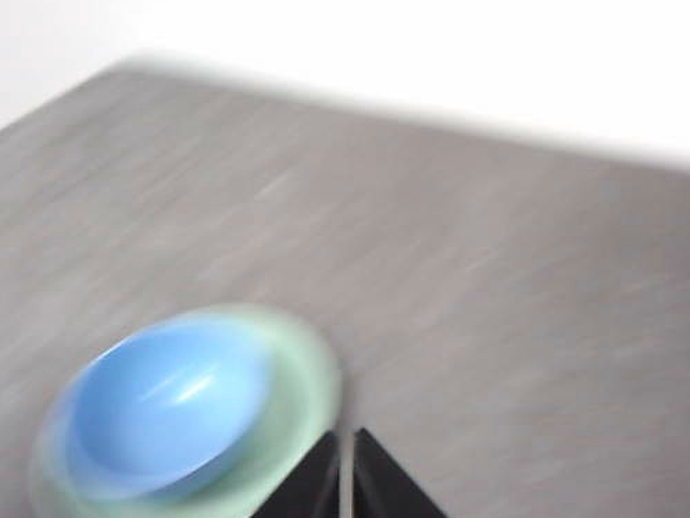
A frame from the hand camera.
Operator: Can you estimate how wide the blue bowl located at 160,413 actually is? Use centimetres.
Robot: Around 15.5 centimetres across.
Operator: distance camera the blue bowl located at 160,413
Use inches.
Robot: Looks like 18.7 inches.
